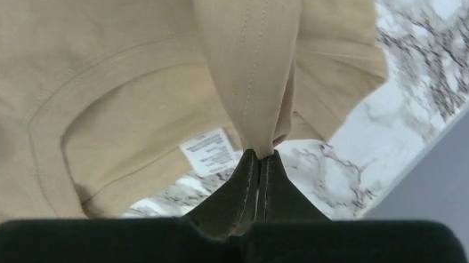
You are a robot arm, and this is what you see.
> is the white label down or up from the beige cloth near 157,20 in the frame
down
> Does the white label span less than 2 centimetres in width?
nope
